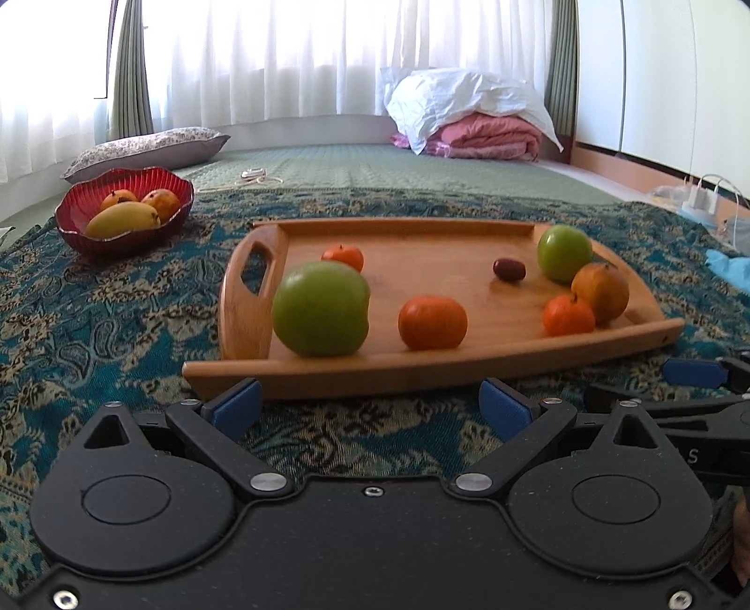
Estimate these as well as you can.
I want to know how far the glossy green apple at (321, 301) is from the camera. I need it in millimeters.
About 175 millimeters
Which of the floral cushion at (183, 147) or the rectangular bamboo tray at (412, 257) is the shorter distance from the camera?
The rectangular bamboo tray
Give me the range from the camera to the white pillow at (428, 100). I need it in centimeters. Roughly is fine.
About 124 centimeters
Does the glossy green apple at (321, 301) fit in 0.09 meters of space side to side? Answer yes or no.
Yes
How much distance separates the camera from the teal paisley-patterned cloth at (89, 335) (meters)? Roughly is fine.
About 0.22 meters
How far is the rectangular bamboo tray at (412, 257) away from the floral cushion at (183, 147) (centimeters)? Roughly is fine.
About 115 centimeters
